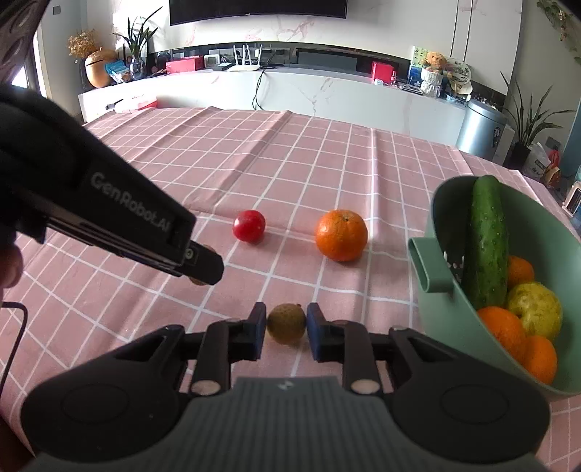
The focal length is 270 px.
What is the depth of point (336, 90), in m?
1.36
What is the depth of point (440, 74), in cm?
121.0
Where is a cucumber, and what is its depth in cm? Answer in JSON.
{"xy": [485, 274], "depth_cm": 14.7}
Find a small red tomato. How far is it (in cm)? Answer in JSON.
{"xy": [249, 227], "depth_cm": 22.5}
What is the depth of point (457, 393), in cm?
4.8
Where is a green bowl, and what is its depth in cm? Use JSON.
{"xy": [460, 332], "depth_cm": 10.8}
